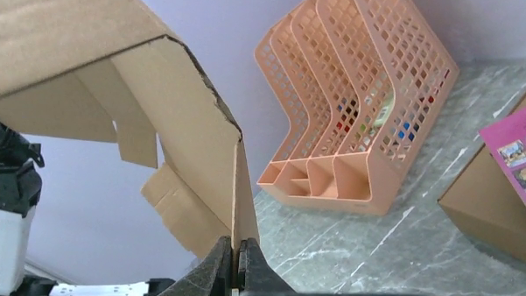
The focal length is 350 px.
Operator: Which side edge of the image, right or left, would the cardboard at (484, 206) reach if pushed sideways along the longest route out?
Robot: Left.
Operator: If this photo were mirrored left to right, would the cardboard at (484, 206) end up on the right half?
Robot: No.
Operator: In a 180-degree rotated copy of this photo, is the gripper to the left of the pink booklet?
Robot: No.
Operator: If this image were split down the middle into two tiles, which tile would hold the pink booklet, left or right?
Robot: Right.
